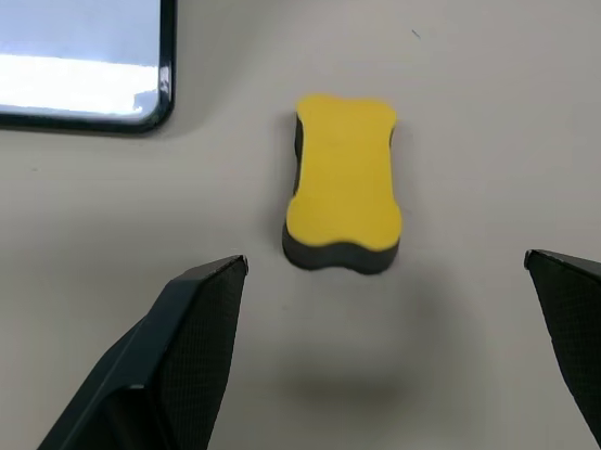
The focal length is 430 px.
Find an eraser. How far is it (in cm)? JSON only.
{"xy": [344, 183], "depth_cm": 12.9}
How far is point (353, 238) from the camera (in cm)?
12.2
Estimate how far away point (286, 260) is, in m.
0.135
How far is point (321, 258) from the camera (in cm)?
12.8
